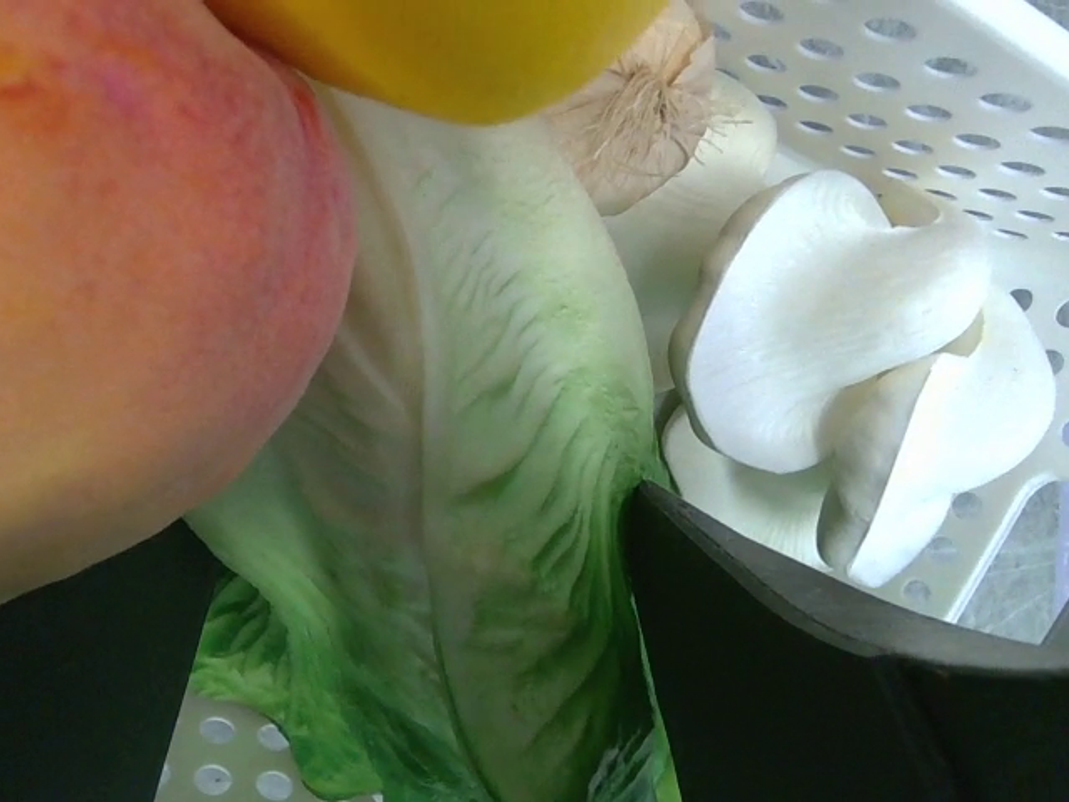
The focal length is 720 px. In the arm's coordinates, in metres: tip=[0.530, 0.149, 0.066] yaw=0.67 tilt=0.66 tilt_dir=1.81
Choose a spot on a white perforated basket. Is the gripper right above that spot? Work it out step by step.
White perforated basket: pixel (942, 96)
Spot straight below the gripper: (423, 490)
Offset right in the image ≈ 0.097 m
Offset up in the image ≈ 0.077 m
Image right, in the arm's axes = (cos(yaw), sin(yaw)) = (cos(0.67), sin(0.67)) = (0.784, 0.621)
Image up, in the arm's axes = (-sin(yaw), cos(yaw)) = (-0.621, 0.784)
Move = offset right · image right + offset up · image up = 0.097 · (0.784, 0.621) + 0.077 · (-0.621, 0.784) = (0.028, 0.121) m
Goal = tip + move = (0.530, 0.149) + (0.028, 0.121) = (0.558, 0.270) m
Distance to move = √(0.028² + 0.121²) = 0.124 m
Lined up (within 0.02 m)? 0.124 ≥ 0.02, so no
